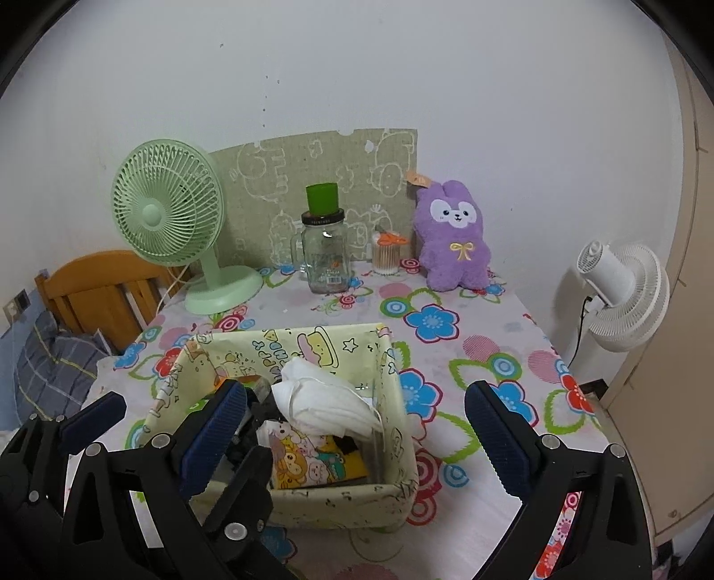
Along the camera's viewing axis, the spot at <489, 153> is four hundred sixty millimetres out.
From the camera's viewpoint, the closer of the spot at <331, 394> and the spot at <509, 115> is the spot at <331, 394>.
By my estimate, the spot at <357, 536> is one hundred sixty-two millimetres from the camera.
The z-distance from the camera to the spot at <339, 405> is one hundred eighty-two millimetres.
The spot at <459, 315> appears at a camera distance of four hundred two millimetres.
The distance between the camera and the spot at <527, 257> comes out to five hundred eighty-four millimetres.
